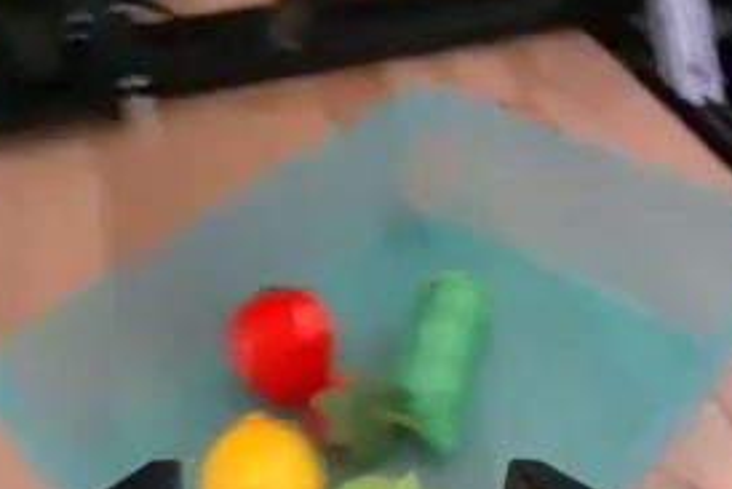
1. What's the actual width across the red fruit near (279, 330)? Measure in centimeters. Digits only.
4.0
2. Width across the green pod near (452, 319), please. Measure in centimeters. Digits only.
3.1
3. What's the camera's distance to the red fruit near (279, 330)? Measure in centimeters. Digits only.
33.6
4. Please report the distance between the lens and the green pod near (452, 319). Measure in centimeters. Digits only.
34.8
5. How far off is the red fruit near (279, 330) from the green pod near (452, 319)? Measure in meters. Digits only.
0.071
